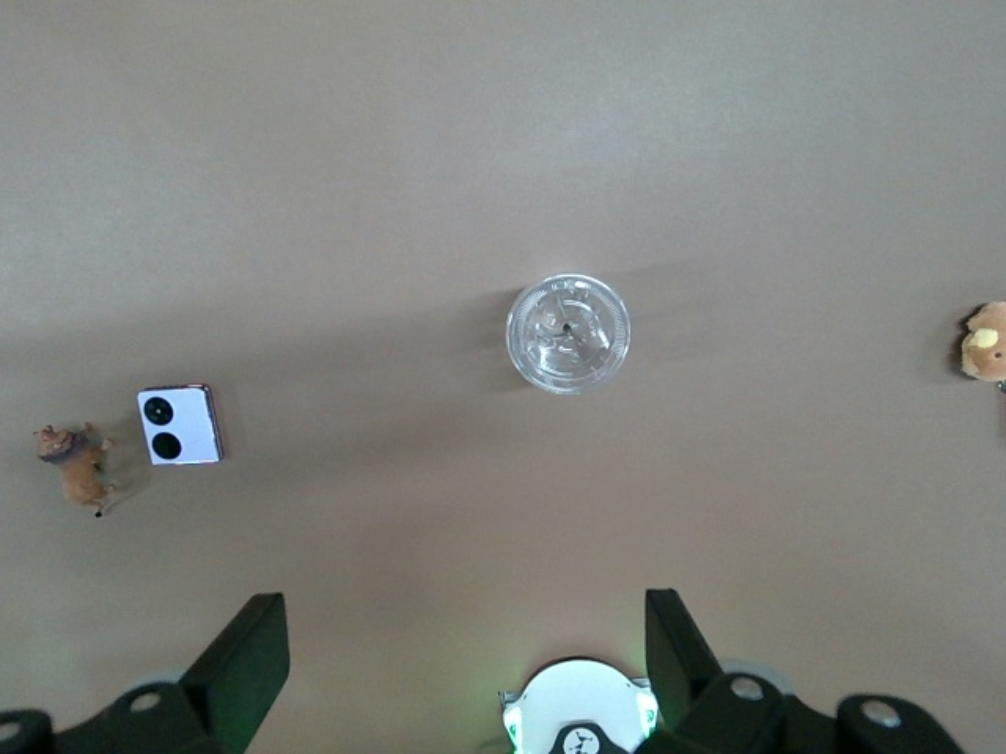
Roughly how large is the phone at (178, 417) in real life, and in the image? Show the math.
Physical size ≈ 8.6 cm
Endpoints: (172, 386), (188, 463)
Size in pixels = √((188 − 172)² + (463 − 386)²) = 79 px
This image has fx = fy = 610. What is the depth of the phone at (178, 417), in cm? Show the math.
Distance from the camera = focal length × physical size ÷ size in pixels = 610 × 8.6 ÷ 79 = 66.4 cm
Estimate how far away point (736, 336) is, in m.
0.619
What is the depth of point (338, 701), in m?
0.752
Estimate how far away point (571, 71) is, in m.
0.559
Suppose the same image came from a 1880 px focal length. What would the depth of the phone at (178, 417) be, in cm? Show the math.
Distance from the camera = focal length × physical size ÷ size in pixels = 1880 × 8.6 ÷ 79 = 204.7 cm
